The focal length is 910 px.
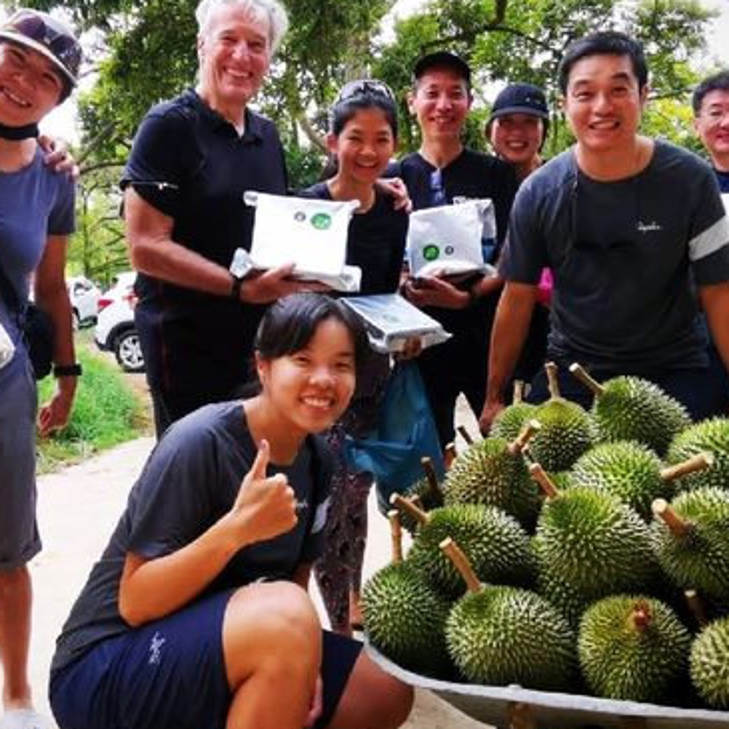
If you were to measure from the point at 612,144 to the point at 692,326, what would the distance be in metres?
0.63

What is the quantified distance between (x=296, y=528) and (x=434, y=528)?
0.46m

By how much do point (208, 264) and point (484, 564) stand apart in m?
1.28

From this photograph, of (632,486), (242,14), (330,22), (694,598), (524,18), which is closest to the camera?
(694,598)

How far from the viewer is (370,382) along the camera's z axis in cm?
299

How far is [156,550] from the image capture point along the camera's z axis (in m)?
1.88

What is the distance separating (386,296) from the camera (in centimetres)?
304

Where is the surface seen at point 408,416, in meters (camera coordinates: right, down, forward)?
(0.15, 0.17, 3.11)

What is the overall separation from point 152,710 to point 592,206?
1.88m

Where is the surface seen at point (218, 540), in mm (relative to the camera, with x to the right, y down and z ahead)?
(-289, 346, 1790)

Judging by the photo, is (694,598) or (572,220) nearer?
(694,598)

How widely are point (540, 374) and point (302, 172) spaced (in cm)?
746

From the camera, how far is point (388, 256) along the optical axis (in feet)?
10.4

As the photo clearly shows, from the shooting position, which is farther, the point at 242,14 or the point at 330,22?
the point at 330,22

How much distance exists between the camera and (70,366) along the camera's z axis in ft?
9.48

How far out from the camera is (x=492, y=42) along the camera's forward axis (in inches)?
382

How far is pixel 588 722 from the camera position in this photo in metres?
1.61

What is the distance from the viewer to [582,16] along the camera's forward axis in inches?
392

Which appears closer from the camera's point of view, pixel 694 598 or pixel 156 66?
pixel 694 598

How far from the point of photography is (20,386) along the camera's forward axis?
2.50 m

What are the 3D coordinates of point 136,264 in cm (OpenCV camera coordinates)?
(-68, -30, 267)

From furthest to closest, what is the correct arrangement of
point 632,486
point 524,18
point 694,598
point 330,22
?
point 524,18
point 330,22
point 632,486
point 694,598

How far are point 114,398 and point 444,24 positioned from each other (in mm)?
5179
